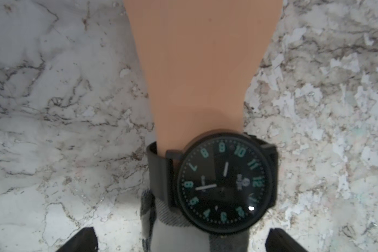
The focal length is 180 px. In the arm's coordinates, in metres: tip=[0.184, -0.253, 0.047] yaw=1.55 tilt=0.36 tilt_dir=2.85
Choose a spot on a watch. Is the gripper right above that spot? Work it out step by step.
Watch: pixel (226, 182)
Spot straight below the gripper: (179, 235)
Offset right in the image: about 0.019 m
Offset up in the image: about 0.030 m
Image right, in the arm's axes = (cos(yaw), sin(yaw)) = (cos(1.55), sin(1.55)) = (0.021, 1.000)
Image up, in the arm's axes = (-sin(yaw), cos(yaw)) = (-1.000, 0.021)
Move = offset right * image right + offset up * image up = 0.019 * (0.021, 1.000) + 0.030 * (-1.000, 0.021) = (-0.030, 0.020) m
Target = tip + move = (0.184, -0.253) + (-0.030, 0.020) = (0.154, -0.233) m
Length of the move = sqrt((-0.030)^2 + 0.020^2) = 0.036 m
Lined up (within 0.02 m)? 0.036 >= 0.02, so no
